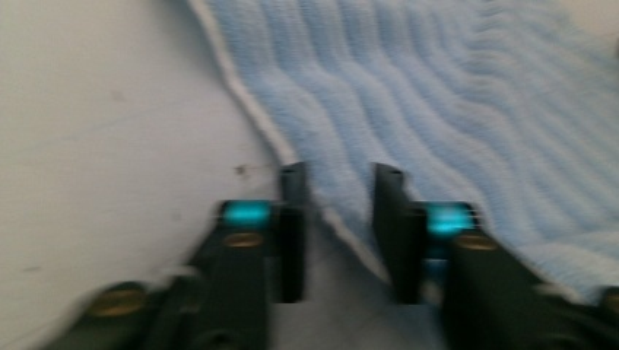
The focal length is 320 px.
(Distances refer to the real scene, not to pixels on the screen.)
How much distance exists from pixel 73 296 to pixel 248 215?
0.188 ft

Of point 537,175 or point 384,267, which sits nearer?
point 384,267

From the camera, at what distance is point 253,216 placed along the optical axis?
0.074 meters

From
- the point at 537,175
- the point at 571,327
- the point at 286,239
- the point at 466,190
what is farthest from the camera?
the point at 537,175

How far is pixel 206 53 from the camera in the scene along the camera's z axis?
0.145 m

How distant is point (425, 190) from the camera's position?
0.369 ft

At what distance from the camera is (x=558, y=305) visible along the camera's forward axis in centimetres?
5.5

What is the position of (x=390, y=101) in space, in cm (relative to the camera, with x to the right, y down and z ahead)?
(3.6, -3.3, 14.1)

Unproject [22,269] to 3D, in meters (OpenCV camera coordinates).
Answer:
(-0.080, 0.026, 0.087)

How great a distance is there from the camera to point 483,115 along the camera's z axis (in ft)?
0.507

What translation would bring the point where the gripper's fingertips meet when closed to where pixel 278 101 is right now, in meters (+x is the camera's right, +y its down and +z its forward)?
(-0.022, -0.036, 0.008)

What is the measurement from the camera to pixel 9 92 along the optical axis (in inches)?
4.48

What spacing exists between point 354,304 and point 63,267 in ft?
0.283

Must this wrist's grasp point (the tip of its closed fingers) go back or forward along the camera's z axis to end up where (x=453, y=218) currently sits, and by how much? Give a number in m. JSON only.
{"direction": "back", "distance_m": 0.039}

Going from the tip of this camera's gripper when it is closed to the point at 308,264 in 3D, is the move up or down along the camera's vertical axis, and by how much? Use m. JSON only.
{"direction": "down", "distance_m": 0.022}

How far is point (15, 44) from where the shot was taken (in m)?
0.125

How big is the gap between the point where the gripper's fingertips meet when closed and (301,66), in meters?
0.062

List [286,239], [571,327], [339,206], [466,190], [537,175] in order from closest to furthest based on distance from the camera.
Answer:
1. [571,327]
2. [286,239]
3. [339,206]
4. [466,190]
5. [537,175]

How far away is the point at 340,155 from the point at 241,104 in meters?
0.046

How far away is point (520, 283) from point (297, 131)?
7.8cm

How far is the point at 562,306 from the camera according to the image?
55 millimetres

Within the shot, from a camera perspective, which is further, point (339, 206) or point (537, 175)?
point (537, 175)

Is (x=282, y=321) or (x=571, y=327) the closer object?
(x=571, y=327)

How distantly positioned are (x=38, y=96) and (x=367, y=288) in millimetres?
136

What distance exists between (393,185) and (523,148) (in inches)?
4.08

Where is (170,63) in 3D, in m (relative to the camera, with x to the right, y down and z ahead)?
(-0.061, -0.049, 0.137)

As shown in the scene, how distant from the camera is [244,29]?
121 millimetres
